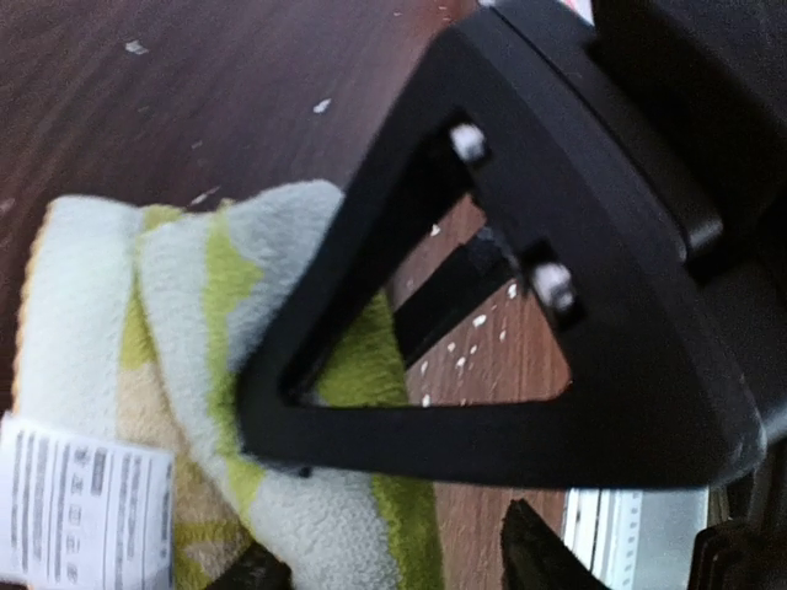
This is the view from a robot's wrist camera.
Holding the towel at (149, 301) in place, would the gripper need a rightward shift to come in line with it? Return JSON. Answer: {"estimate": false}
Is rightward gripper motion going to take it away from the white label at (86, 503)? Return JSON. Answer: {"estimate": true}
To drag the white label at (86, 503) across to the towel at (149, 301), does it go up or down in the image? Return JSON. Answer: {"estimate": "up"}
